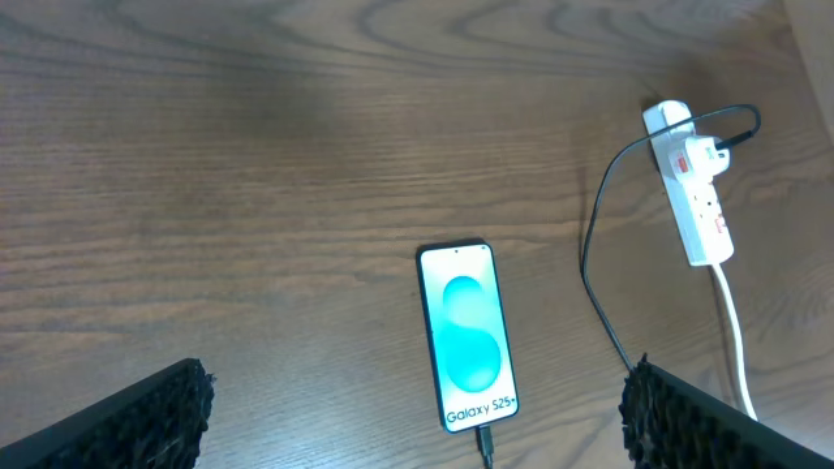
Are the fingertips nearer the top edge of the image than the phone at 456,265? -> No.
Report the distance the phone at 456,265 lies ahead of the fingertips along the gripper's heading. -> Around 262mm forward.
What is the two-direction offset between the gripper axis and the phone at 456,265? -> Move 33mm right and 121mm down.
